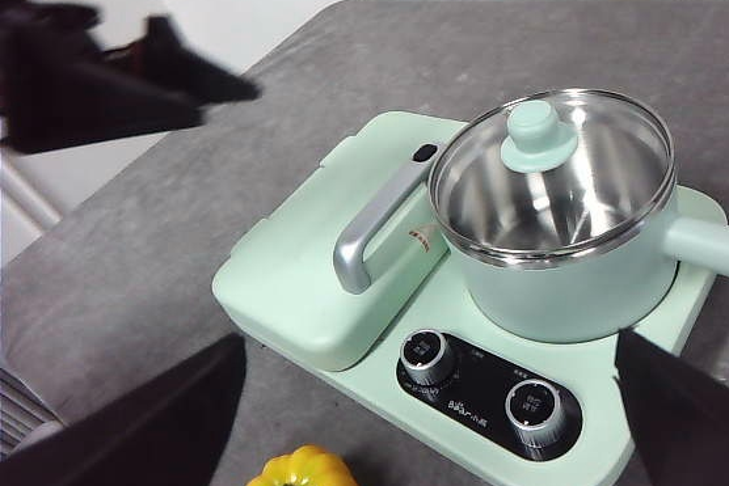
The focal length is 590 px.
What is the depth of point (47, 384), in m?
0.605
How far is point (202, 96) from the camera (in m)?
0.350
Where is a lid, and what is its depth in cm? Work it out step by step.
Position in the image: (552, 178)
Edge pixels: (435, 212), (672, 142)
Size in pixels = √((672 − 435)² + (212 − 142)²) = 247 px
Real size ≈ 15.4 cm
Distance from the camera = focal length × real size ÷ size in pixels = 590 × 15.4 ÷ 247 = 36.8 cm
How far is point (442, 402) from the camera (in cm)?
38.6
